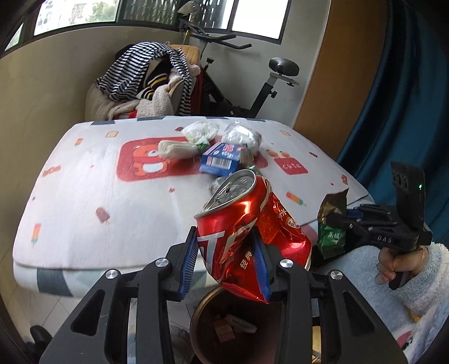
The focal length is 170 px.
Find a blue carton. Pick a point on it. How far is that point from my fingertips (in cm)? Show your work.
Where the fingertips would meet: at (223, 231), depth: about 13.1 cm
Blue carton: at (220, 160), depth: about 34.5 cm
Ahead = object depth - fingertip depth = 34.5 - 13.1 = 21.4 cm
Right of the fingertips: about -0.5 cm
Down from the fingertips: about -8.8 cm
Total distance = sqrt(ahead^2 + right^2 + down^2) = sqrt(21.4^2 + (-0.5)^2 + (-8.8)^2) = 23.1 cm
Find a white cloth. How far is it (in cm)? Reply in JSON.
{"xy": [92, 212], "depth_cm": 23.9}
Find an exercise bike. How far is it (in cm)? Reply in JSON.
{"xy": [286, 69], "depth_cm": 83.4}
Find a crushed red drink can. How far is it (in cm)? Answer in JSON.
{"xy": [245, 202], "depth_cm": 10.1}
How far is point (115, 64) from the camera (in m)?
0.63
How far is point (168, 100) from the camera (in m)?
0.66
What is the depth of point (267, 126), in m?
0.69
